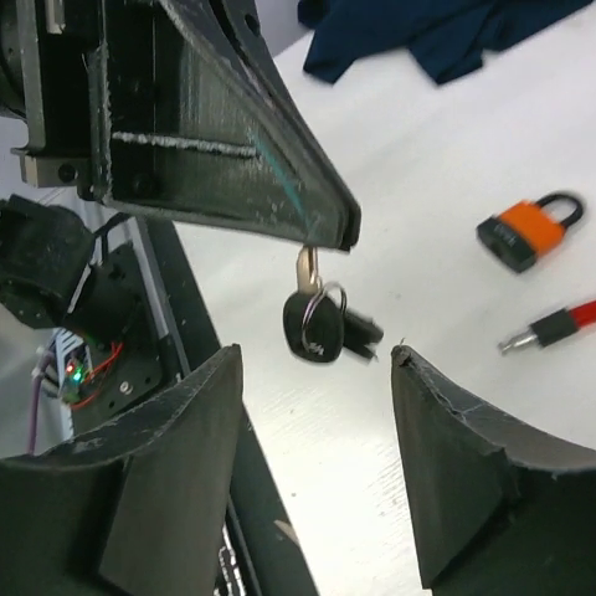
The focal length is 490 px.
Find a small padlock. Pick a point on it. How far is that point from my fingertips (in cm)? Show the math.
Where the fingertips would meet: at (316, 354), depth: about 14.9 cm
Small padlock: at (519, 235), depth: about 33.4 cm
Forward = object depth - fingertip depth = 33.4 - 14.9 = 18.5 cm
Right of the fingertips: about 13.8 cm
Down from the fingertips: about -6.1 cm
Distance = sqrt(forward^2 + right^2 + down^2) = sqrt(18.5^2 + 13.8^2 + (-6.1)^2) = 23.9 cm
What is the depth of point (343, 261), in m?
0.414
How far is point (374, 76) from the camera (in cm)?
52.1
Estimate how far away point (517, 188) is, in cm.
38.1
